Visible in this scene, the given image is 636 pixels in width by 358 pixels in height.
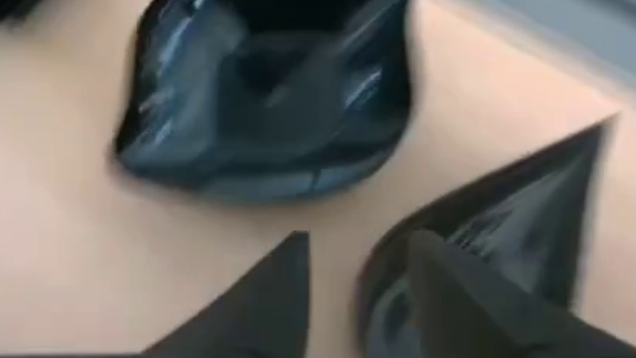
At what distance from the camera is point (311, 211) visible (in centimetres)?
17.4

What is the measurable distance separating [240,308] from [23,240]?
131 millimetres

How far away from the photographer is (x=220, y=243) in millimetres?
169

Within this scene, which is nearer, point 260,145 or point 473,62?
point 260,145

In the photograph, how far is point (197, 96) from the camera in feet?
0.521

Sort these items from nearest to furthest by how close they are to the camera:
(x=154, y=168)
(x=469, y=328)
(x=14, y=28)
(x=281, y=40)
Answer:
(x=469, y=328) → (x=154, y=168) → (x=281, y=40) → (x=14, y=28)

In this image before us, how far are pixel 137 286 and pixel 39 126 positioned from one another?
0.231ft

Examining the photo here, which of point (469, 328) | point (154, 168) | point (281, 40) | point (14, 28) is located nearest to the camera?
point (469, 328)

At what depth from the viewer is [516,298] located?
0.074 metres

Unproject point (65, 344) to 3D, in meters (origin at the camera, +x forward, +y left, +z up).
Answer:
(0.157, 0.079, -0.052)

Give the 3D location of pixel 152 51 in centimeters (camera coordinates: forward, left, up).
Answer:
(16.1, 5.4, 4.1)

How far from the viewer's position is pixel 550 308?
0.072m

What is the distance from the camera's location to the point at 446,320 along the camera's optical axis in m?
0.085

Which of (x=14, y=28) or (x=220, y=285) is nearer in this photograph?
(x=220, y=285)

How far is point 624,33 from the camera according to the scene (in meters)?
1.168

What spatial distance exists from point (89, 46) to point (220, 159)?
3.32 inches

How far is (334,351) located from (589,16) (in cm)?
128.4

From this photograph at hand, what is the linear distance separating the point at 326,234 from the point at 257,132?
0.043 m

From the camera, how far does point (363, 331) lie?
15.7 cm

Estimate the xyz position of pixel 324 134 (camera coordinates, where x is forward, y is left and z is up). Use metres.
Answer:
(0.156, -0.002, 0.014)

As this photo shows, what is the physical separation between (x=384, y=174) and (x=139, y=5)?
11.9 centimetres

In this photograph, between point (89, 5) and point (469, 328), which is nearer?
point (469, 328)

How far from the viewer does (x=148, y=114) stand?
153 mm
